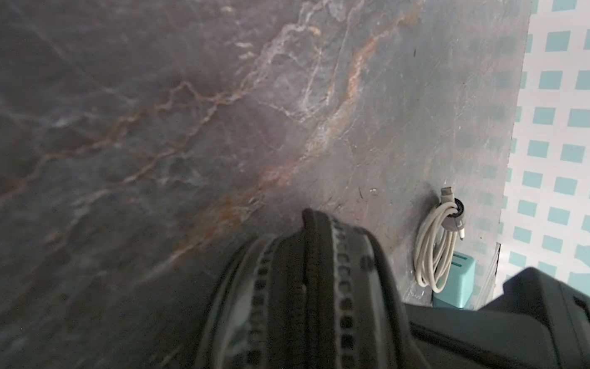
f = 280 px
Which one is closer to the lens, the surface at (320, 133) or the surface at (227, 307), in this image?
surface at (227, 307)
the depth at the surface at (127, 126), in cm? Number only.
6.3
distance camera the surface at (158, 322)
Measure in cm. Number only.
7.9
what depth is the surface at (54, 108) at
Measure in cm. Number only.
5.4
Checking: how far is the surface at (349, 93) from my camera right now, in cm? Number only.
11.7
